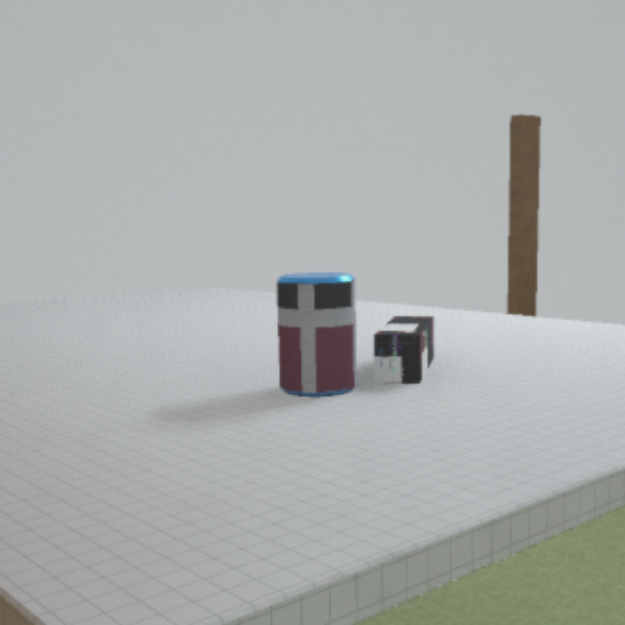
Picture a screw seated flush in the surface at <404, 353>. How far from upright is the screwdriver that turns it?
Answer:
90 degrees
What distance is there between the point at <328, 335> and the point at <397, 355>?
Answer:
9.3 centimeters
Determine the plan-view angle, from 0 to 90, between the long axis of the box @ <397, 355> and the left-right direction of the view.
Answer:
77 degrees
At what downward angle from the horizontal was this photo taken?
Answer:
7 degrees
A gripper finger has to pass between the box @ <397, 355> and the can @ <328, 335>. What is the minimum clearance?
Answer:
2.3 centimeters
